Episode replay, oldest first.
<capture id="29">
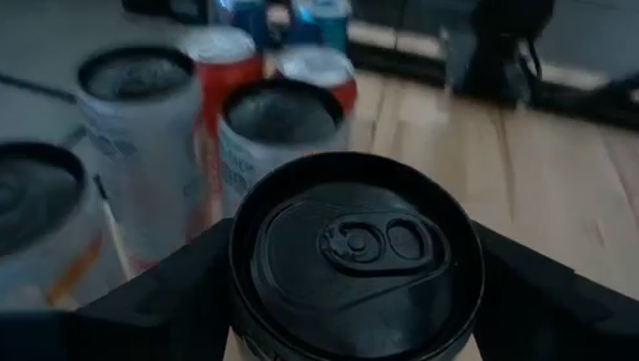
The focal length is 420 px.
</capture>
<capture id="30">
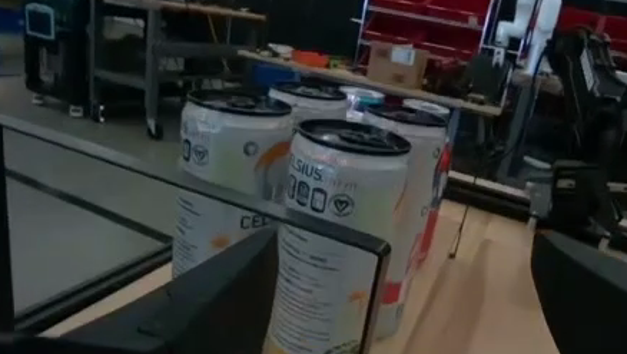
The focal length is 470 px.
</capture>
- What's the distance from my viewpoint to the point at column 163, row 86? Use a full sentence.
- The camera sees the point at column 163, row 86 at a depth of 4268 mm.
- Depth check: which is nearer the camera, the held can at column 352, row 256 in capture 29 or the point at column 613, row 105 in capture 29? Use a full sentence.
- Between the held can at column 352, row 256 in capture 29 and the point at column 613, row 105 in capture 29, the one more in the foreground is the held can at column 352, row 256 in capture 29.
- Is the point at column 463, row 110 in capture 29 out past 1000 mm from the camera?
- no
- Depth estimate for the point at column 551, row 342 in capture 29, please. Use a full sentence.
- The picture puts the point at column 551, row 342 in capture 29 at a depth of 70 mm.
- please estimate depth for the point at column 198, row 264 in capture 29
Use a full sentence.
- The picture puts the point at column 198, row 264 in capture 29 at a depth of 76 mm.
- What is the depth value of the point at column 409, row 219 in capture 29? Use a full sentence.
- Measured from the camera, the point at column 409, row 219 in capture 29 is 98 mm away.
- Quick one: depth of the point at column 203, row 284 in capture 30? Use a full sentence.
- The range from the camera to the point at column 203, row 284 in capture 30 is 76 mm.
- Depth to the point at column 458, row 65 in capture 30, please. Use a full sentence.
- The scene depth at the point at column 458, row 65 in capture 30 is 3009 mm.
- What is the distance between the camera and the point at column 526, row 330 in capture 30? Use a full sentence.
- The range from the camera to the point at column 526, row 330 in capture 30 is 429 mm.
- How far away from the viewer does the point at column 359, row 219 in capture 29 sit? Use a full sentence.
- The point at column 359, row 219 in capture 29 lies at roughly 96 mm from the camera.
